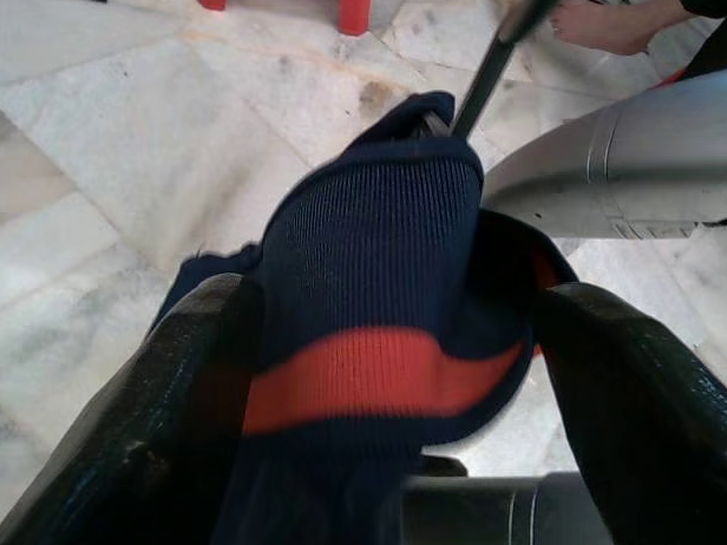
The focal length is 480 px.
I'm trying to tell which is farther from the camera, the surface at (410, 378) or the surface at (171, 11).
Answer: the surface at (171, 11)
If I'm looking through this camera, how far away is the surface at (70, 61)?
Answer: ~824 mm
Quick one: depth of the surface at (56, 163)?
Answer: ~770 mm
which is deeper the surface at (711, 207) or the surface at (261, 197)
Answer: the surface at (261, 197)
Less than 780 mm between the lens and the surface at (479, 20)?
Answer: no
